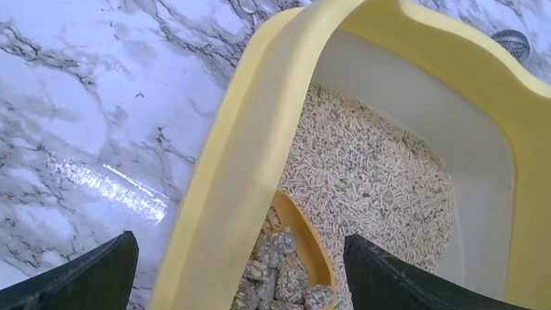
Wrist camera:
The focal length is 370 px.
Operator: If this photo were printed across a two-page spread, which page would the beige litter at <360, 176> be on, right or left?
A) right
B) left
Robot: A)
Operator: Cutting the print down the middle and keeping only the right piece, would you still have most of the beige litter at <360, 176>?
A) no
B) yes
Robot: B)
